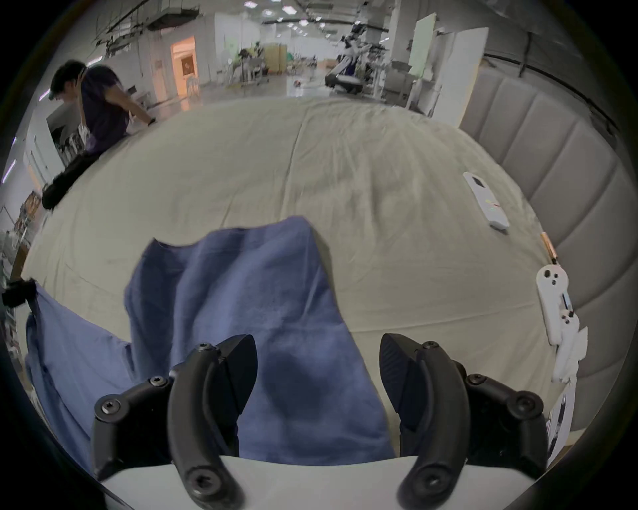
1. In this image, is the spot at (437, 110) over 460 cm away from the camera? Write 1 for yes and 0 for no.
0
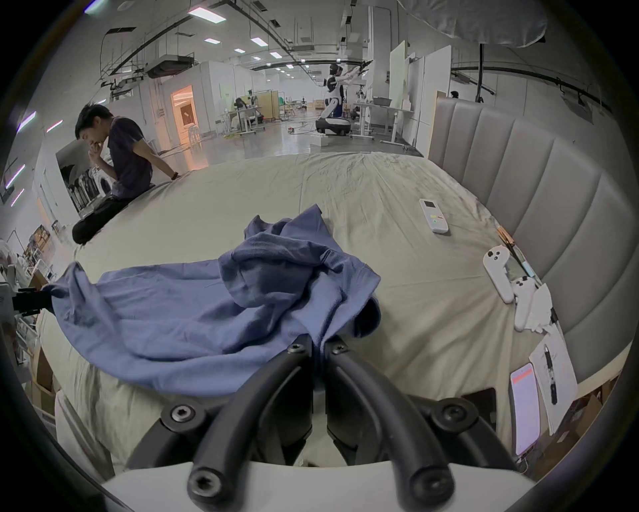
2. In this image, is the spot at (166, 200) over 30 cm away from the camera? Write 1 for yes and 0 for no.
1
